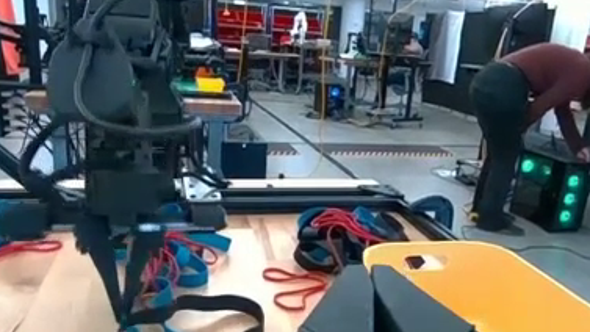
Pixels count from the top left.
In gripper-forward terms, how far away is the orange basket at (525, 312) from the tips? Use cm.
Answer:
28.5 centimeters
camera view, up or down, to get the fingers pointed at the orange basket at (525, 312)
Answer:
down
